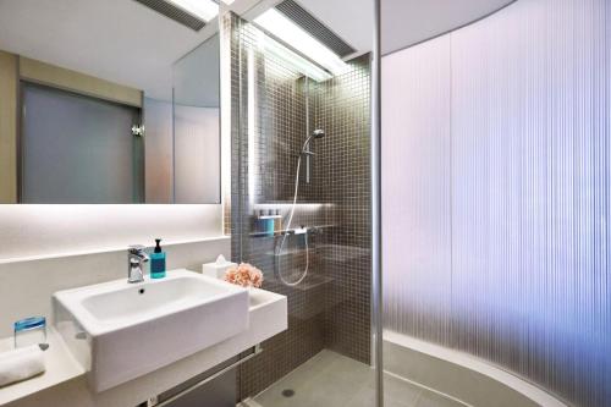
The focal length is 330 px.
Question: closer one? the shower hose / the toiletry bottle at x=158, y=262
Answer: the toiletry bottle

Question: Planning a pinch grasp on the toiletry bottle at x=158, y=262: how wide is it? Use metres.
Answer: 0.06 meters

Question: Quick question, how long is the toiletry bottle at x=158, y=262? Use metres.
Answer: 0.16 meters

